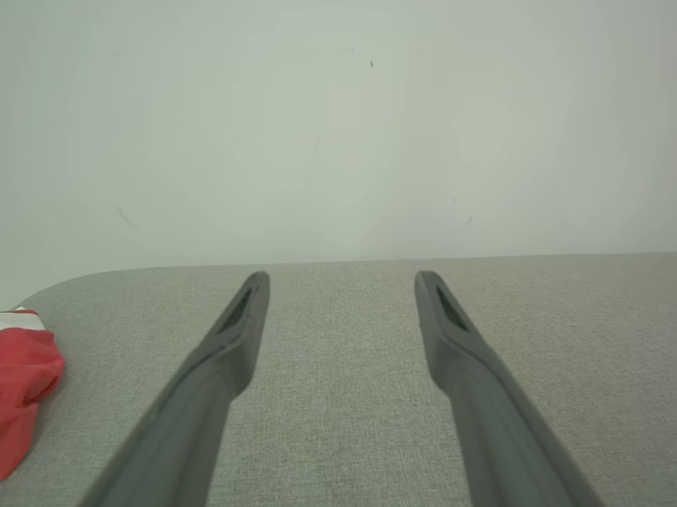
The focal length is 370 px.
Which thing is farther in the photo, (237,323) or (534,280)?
(534,280)

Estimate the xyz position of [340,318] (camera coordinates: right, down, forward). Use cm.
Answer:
(0.2, 5.9, 33.9)

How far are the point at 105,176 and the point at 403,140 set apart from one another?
45.7cm

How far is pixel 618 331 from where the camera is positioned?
32.2 cm

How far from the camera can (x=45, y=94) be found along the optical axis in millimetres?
495

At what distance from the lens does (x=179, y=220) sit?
58.5 cm

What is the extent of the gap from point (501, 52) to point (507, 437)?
0.605m

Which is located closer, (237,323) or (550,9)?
(237,323)

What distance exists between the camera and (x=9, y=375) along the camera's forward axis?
225 millimetres

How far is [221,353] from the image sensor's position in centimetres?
7.8

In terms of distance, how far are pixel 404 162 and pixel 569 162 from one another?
27.8cm

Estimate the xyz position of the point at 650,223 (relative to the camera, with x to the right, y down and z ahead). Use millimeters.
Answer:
(566, -55, 655)

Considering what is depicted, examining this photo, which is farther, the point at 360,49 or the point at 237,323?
the point at 360,49

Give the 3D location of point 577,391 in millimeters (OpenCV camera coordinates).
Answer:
(169, 98, 258)

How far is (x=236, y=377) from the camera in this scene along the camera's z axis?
3.22 inches

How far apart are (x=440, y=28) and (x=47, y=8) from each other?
1.736ft

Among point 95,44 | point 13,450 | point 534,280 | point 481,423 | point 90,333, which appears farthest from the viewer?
point 95,44

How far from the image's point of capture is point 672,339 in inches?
12.17

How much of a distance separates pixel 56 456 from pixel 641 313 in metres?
0.484

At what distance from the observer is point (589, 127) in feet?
1.902

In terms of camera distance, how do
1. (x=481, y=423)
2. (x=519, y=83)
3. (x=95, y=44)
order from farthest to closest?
1. (x=519, y=83)
2. (x=95, y=44)
3. (x=481, y=423)

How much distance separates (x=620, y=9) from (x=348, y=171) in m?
0.467

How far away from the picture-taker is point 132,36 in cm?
47.9
